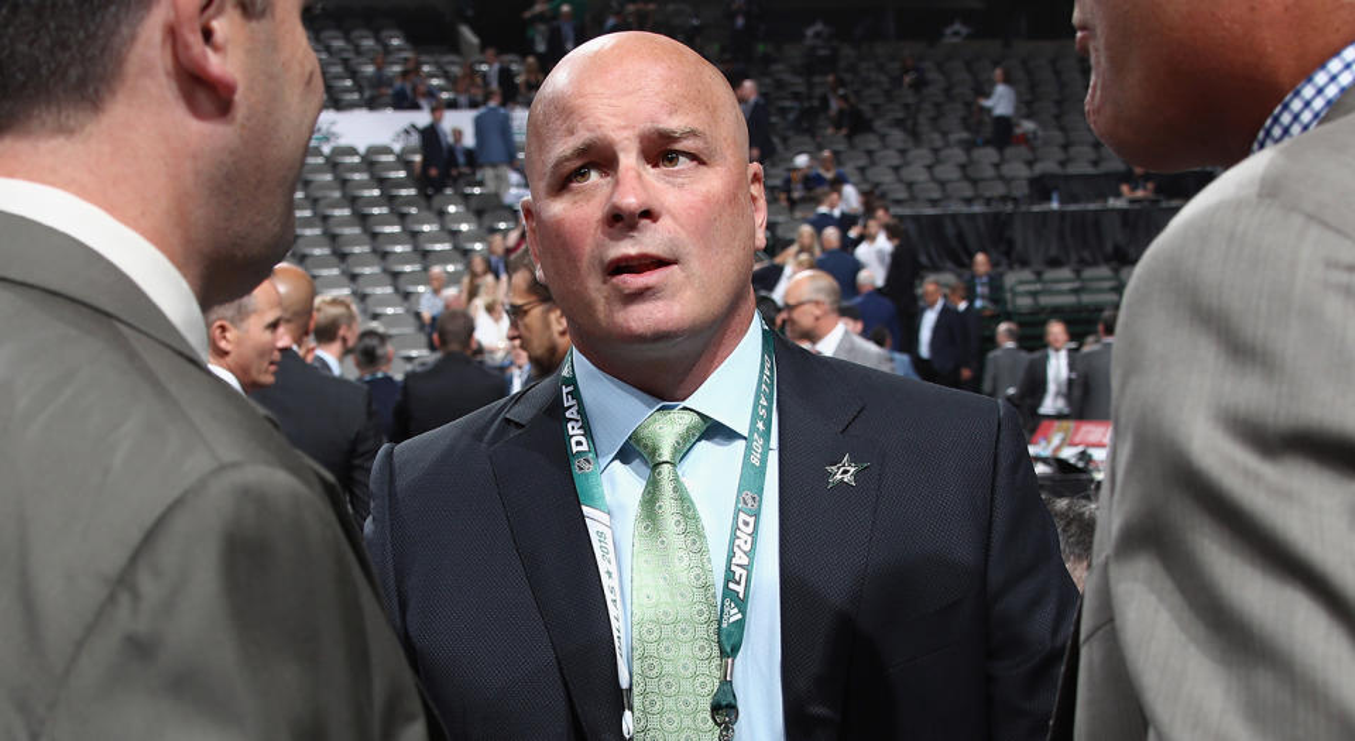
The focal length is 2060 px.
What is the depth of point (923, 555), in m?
1.90
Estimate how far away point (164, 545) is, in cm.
123.5
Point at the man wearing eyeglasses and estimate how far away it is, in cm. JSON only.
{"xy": [535, 318], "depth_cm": 369.0}
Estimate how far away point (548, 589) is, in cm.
189.2
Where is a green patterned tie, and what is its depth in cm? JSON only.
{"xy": [671, 590], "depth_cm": 184.4}
